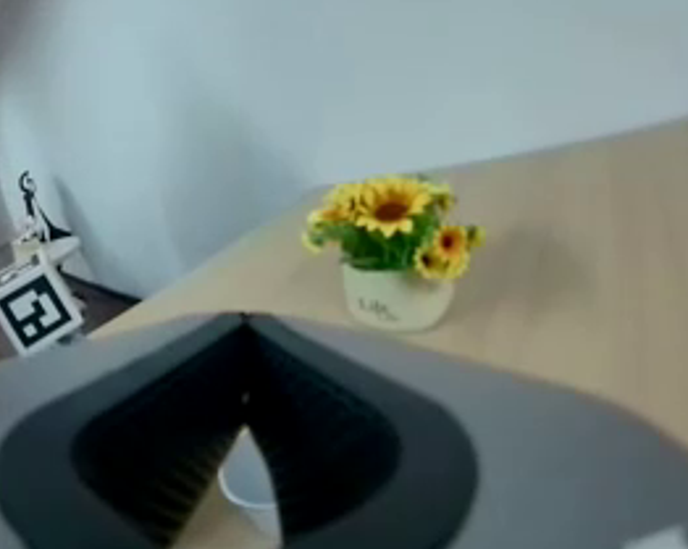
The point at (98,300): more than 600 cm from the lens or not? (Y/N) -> N
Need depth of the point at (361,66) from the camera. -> 89.0 cm
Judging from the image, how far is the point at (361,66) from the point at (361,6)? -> 14.9 cm
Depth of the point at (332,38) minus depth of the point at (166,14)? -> -20.4 cm
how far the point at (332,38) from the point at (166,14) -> 70.3 cm
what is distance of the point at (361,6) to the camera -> 79.6 cm
